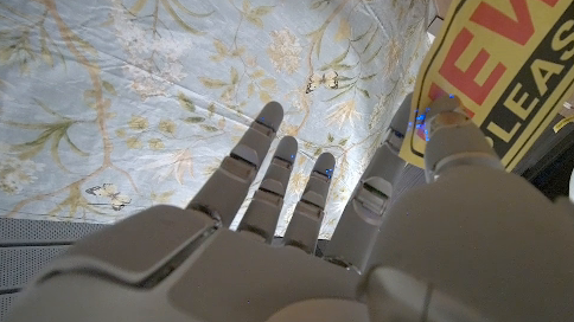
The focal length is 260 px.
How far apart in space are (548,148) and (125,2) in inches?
83.05

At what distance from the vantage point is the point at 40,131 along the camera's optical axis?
48.3cm

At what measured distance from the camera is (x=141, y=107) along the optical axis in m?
0.521

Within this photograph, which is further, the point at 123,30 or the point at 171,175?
the point at 171,175

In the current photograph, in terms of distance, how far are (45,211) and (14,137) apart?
16.1cm

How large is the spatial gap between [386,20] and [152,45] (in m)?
0.484

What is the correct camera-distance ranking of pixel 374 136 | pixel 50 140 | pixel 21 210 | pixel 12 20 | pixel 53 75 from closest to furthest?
pixel 12 20 → pixel 53 75 → pixel 50 140 → pixel 21 210 → pixel 374 136

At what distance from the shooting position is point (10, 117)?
45.5 cm

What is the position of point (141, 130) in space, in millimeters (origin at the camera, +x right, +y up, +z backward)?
(-278, 51, -548)

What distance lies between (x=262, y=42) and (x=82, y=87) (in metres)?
0.303

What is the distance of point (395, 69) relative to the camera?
73.3cm

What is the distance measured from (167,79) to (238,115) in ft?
0.504

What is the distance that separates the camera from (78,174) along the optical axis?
54.9cm

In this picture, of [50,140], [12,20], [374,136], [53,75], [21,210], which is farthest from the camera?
[374,136]

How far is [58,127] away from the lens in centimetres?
48.9

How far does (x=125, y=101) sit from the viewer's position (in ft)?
1.651

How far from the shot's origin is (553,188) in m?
1.446

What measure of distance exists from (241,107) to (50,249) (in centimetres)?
117.5

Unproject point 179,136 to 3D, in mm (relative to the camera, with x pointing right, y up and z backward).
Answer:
(-222, 44, -586)

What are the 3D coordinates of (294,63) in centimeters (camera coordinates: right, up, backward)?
(2.0, 18.8, -57.9)

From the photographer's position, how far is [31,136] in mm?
481

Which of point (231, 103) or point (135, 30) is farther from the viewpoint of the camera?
point (231, 103)

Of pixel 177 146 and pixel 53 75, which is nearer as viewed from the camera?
pixel 53 75
